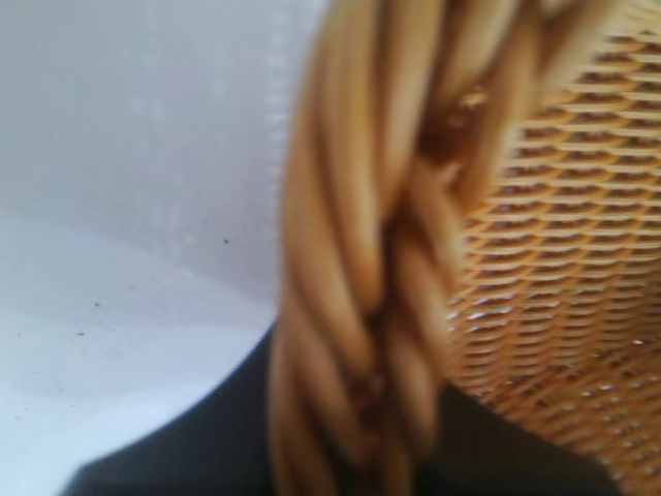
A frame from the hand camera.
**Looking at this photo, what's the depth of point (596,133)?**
6.6 inches

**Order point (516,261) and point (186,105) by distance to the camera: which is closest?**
point (186,105)

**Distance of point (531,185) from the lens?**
6.7 inches

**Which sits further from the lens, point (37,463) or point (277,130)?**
point (37,463)

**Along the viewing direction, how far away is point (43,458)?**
7.5 inches

